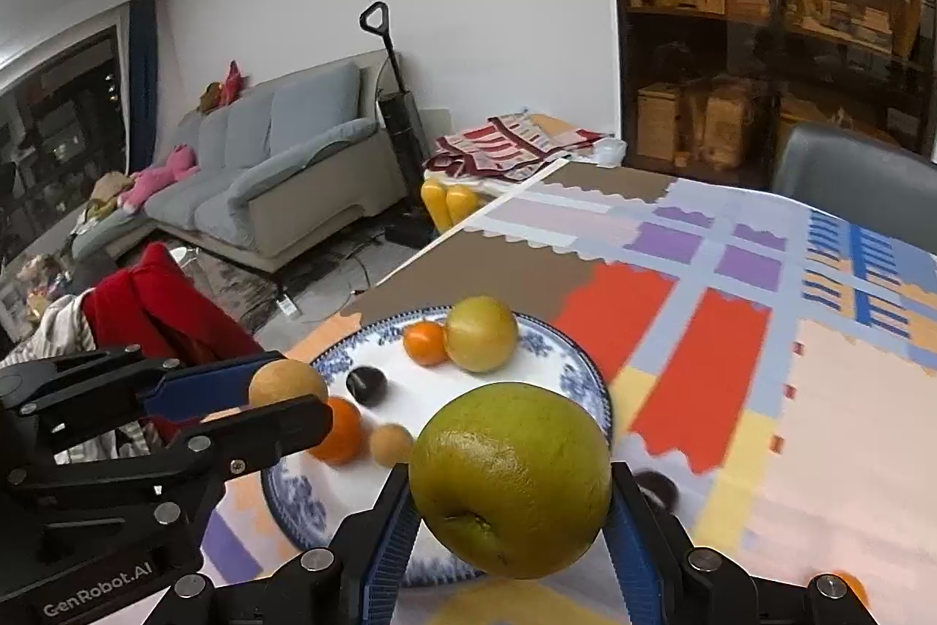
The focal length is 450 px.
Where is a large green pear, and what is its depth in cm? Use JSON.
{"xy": [510, 478], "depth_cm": 8.5}
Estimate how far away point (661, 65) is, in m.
1.053
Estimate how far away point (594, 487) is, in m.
0.092
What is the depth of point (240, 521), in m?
0.232
